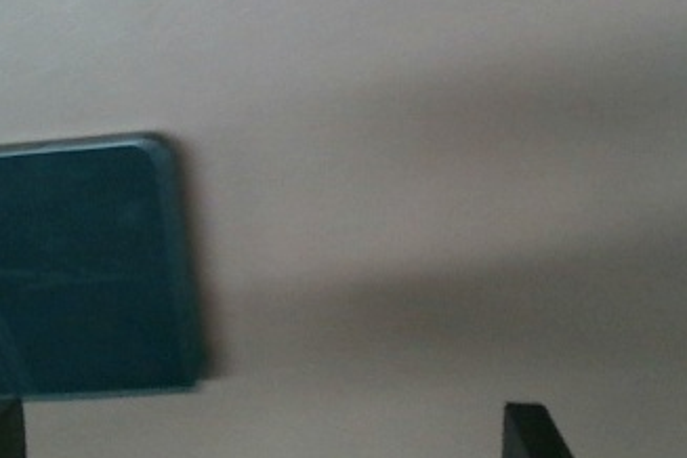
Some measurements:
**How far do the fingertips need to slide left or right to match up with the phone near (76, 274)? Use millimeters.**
67 mm to the left

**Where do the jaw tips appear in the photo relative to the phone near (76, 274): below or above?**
below

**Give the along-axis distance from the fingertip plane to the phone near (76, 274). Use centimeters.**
9.6 cm

